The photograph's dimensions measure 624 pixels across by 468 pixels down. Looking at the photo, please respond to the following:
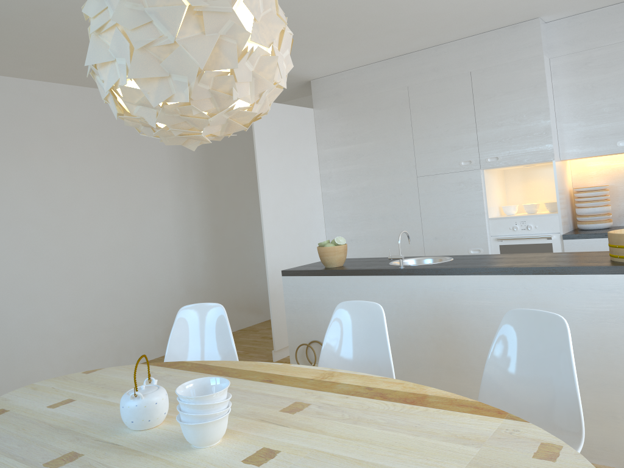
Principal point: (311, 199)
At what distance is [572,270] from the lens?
103 inches

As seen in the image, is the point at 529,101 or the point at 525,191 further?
the point at 525,191

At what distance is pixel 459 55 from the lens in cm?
473

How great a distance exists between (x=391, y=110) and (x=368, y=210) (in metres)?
1.00

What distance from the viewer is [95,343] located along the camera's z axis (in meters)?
4.94

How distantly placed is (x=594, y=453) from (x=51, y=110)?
4740mm

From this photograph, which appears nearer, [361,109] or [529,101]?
[529,101]

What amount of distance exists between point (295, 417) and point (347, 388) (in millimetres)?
274

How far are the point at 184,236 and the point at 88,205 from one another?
1.17 metres

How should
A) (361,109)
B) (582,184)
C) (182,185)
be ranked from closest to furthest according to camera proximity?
(582,184) → (361,109) → (182,185)

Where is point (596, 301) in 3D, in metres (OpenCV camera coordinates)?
(1.35, 0.48, 2.55)

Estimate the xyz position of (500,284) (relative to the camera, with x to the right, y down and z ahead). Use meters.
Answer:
(0.99, 0.44, 2.82)

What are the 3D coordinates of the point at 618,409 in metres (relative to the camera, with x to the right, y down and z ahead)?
(1.43, 0.98, 2.52)

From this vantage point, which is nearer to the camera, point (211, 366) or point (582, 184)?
point (211, 366)

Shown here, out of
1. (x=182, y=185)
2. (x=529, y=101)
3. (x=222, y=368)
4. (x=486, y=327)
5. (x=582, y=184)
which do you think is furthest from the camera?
(x=182, y=185)

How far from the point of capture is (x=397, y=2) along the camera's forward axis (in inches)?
146

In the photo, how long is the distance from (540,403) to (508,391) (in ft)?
0.42

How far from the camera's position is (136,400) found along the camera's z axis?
164cm

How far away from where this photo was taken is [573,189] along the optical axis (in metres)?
4.61

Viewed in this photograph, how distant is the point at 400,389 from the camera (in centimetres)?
179

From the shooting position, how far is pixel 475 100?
466 centimetres

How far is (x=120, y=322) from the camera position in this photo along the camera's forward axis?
17.0 ft

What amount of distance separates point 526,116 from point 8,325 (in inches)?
179
